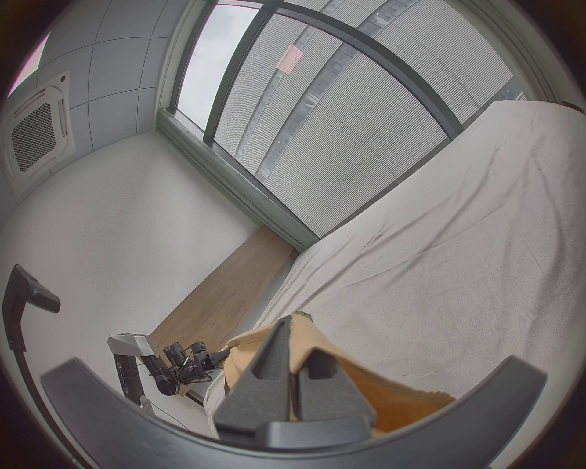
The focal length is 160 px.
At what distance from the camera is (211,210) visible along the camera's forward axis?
4.689 ft

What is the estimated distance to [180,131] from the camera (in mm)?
1296

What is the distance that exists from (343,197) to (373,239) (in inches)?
25.16

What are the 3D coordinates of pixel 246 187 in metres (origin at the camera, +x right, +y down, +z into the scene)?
(-0.419, -0.436, 1.383)

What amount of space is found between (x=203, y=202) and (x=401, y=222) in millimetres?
1585

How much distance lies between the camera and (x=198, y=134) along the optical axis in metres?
1.42

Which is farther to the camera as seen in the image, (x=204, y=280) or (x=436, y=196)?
(x=204, y=280)

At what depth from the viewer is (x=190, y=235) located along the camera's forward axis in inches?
46.86

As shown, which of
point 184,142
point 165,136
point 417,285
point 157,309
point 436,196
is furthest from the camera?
point 165,136

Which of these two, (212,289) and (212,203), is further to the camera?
(212,203)

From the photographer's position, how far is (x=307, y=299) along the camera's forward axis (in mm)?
734

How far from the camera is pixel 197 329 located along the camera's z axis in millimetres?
834

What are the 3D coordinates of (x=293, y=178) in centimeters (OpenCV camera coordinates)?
(0.5, -49.1, 133.9)

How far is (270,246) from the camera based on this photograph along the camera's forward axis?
58.45 inches

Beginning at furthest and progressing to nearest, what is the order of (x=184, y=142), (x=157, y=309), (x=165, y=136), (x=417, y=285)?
1. (x=165, y=136)
2. (x=184, y=142)
3. (x=157, y=309)
4. (x=417, y=285)

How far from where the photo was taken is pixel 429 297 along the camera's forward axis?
0.26 m

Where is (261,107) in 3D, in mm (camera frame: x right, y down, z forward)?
(-257, -1066, 1085)

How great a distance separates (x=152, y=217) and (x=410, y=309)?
166.4cm

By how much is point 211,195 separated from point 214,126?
2.409 feet

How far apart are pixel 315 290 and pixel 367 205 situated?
0.80 metres

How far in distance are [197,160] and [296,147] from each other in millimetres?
1057

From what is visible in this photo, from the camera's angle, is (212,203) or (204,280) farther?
(212,203)

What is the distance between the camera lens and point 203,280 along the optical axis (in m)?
1.03
